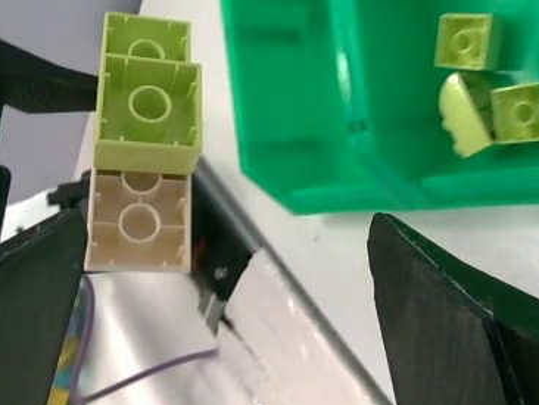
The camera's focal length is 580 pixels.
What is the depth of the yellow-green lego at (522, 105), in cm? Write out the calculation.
Physical span ≈ 3.2 cm
Edge pixels: (520, 84), (527, 141)
Apparent span = √((527 - 520)² + (141 - 84)²) = 57 px
Distance = focal length · physical span / apparent span = 580 · 3.2 / 57 = 32.6 cm
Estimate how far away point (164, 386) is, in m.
0.71
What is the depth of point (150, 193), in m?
0.18
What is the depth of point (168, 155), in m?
0.18
